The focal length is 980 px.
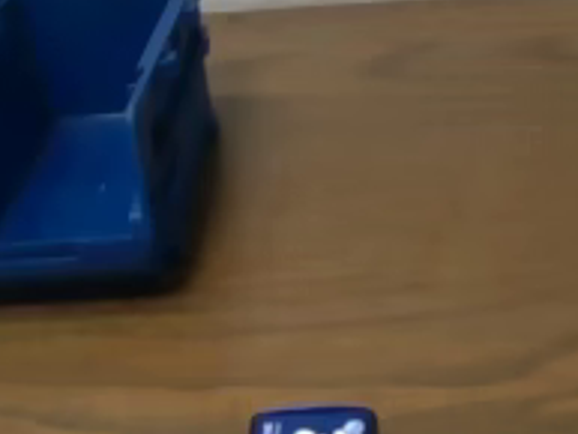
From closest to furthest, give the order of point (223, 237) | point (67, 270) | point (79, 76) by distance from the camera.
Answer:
point (67, 270), point (223, 237), point (79, 76)

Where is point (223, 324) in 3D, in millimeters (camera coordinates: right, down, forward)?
(-23, 39, 375)

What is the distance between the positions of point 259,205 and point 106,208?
0.07 meters

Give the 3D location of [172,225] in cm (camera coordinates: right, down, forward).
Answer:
(-4.4, 0.3, 39.4)

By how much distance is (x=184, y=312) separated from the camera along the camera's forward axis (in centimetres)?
38.3

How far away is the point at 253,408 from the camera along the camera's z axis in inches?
13.33

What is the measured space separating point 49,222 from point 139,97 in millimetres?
96

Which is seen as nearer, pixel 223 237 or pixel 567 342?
pixel 567 342

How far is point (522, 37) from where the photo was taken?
54.3 centimetres

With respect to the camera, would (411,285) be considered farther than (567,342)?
Yes

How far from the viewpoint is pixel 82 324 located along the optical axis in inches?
15.18

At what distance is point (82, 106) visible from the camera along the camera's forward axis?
19.90 inches

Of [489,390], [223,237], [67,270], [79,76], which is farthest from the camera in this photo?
[79,76]

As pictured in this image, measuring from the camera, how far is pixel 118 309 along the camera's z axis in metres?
0.39

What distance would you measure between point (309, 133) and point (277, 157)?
0.03m

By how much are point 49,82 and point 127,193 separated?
92 mm

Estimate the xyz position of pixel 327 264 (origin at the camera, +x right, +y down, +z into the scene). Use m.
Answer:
(0.017, 0.018, 0.395)

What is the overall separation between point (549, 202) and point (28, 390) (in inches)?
8.56

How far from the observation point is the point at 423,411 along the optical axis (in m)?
0.33

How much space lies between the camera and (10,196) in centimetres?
45.3

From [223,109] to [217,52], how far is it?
71 mm

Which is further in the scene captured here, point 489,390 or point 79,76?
point 79,76

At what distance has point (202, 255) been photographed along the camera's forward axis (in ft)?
1.35
